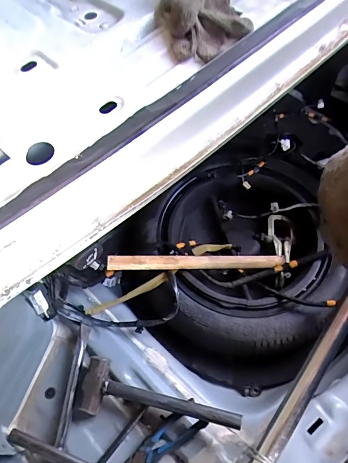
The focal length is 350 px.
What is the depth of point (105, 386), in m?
0.647
